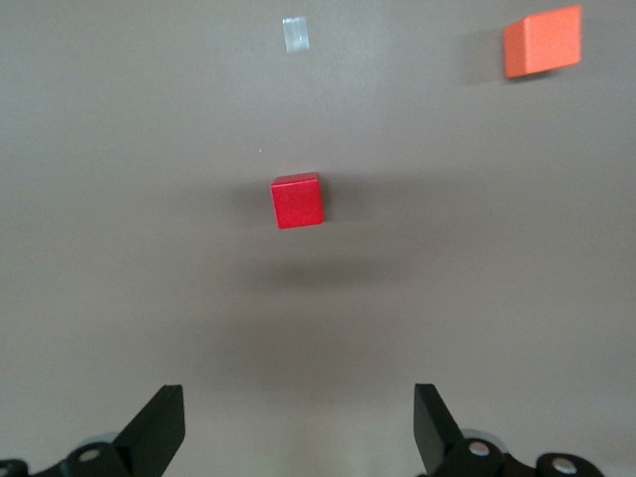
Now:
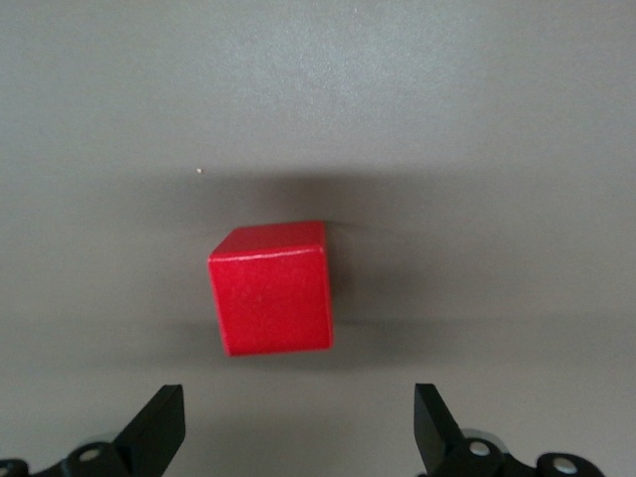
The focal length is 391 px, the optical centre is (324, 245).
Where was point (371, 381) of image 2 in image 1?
[346, 252]
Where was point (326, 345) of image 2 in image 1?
[320, 222]
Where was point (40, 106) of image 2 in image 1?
[190, 125]
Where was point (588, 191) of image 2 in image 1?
[440, 152]
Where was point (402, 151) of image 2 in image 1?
[352, 138]
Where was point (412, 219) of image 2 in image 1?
[359, 169]
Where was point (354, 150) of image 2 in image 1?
[330, 138]
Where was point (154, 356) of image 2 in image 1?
[239, 243]
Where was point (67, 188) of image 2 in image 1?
[200, 162]
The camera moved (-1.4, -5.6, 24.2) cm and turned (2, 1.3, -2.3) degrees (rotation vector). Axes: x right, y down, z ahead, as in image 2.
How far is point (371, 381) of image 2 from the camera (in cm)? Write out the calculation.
Match in image 1: (346, 252)
Lens distortion: small
With the camera's turn undone = (346, 252) rotated by (-2, -1.3, 2.3) degrees = (337, 266)
Disparity in y = 266 - 381 = -115 px
Pixels from centre = 266 - 245 = 21 px
Depth = (focal length · move down - pixels from centre · move ahead) / disparity = (391 · (-5.6) - 21 · 24.2) / (-115) = (-2189.6 - 508.2) / (-115) = -2697.8 / (-115) = 23.5 cm
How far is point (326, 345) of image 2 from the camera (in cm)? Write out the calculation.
Match in image 1: (320, 222)
Lens distortion: small
With the camera's turn undone = (320, 222) rotated by (-2, -1.3, 2.3) degrees = (312, 235)
Disparity in y = 235 - 345 = -110 px
Pixels from centre = 235 - 245 = -10 px
Depth = (focal length · move down - pixels from centre · move ahead) / disparity = (391 · (-5.6) - (-10) · 24.2) / (-110) = (-2189.6 - (-242)) / (-110) = -1947.6 / (-110) = 17.7 cm
